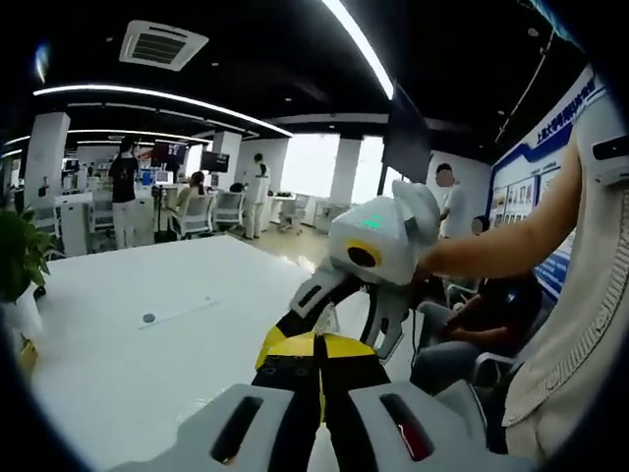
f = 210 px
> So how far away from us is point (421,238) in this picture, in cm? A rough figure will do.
14cm
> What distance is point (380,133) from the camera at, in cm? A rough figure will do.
454cm
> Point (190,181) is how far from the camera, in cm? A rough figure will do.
223cm
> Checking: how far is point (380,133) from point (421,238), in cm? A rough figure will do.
529cm
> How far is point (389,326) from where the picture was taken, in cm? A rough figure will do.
17cm
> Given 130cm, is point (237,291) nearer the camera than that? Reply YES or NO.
YES
